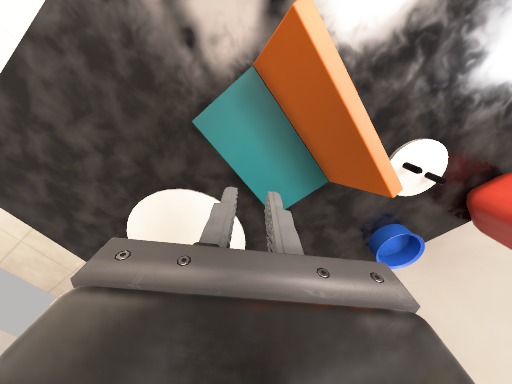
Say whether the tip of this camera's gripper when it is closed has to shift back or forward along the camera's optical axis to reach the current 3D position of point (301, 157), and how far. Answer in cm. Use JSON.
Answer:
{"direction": "forward", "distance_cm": 15.5}

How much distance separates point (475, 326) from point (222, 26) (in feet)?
3.66

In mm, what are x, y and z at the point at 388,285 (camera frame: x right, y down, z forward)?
(48, 34, 69)

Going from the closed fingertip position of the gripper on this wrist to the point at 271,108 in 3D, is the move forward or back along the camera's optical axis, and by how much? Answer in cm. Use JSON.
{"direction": "forward", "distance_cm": 12.2}

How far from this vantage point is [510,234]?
1.049 ft

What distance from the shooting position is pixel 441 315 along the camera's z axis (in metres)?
0.72

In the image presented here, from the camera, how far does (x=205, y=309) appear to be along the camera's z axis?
2.05 inches

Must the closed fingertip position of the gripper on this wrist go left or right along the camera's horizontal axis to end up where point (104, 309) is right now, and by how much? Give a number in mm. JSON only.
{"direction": "left", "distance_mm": 35}

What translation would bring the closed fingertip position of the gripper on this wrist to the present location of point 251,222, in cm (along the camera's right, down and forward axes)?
(-0.6, 5.9, 24.7)

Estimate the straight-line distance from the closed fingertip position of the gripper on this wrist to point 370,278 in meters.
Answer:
0.11

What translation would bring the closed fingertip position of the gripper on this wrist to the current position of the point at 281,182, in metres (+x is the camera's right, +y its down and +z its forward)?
(0.049, -0.023, 0.174)

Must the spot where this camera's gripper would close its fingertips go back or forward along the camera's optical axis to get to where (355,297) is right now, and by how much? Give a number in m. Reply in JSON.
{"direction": "back", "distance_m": 0.101}

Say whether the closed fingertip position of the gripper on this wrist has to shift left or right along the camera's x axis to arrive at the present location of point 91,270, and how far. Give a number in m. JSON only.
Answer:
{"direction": "left", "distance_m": 0.047}

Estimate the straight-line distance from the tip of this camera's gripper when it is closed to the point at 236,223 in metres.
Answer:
0.25

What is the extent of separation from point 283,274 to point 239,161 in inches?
10.58

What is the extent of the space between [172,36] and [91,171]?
278 millimetres

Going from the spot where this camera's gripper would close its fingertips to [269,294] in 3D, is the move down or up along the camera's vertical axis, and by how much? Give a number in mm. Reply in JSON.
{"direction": "down", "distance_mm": 25}

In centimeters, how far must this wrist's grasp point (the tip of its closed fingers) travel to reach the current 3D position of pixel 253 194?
21.8

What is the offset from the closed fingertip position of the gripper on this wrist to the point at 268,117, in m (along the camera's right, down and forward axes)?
(0.023, -0.120, 0.127)

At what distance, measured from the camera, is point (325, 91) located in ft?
0.62
